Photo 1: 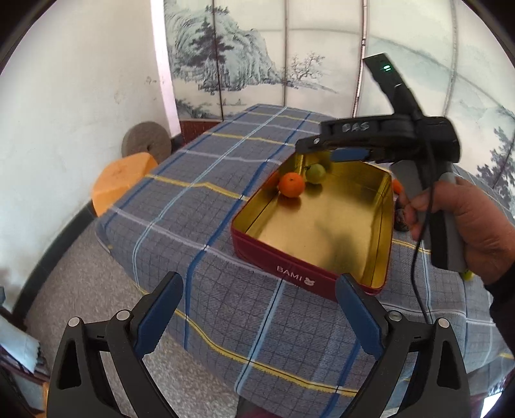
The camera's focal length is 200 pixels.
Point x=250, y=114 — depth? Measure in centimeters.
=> 62.6
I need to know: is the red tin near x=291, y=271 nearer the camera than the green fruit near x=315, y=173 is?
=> Yep.
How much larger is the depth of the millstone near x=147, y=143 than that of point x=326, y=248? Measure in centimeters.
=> 109.7
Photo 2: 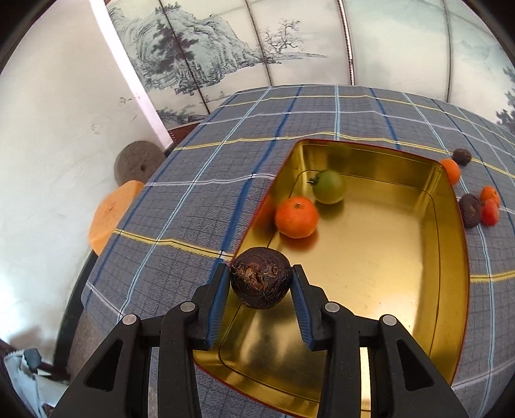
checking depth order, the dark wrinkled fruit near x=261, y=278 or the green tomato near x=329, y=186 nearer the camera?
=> dark wrinkled fruit
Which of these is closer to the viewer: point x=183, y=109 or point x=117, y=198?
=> point x=117, y=198
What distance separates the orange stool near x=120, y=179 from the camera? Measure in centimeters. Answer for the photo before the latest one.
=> 66.5
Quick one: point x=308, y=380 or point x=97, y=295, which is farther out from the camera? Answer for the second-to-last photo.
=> point x=97, y=295
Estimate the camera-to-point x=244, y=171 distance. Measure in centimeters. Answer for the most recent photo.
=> 27.5
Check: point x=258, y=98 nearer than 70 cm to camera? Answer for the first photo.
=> Nope.
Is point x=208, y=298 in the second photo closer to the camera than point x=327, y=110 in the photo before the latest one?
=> Yep.
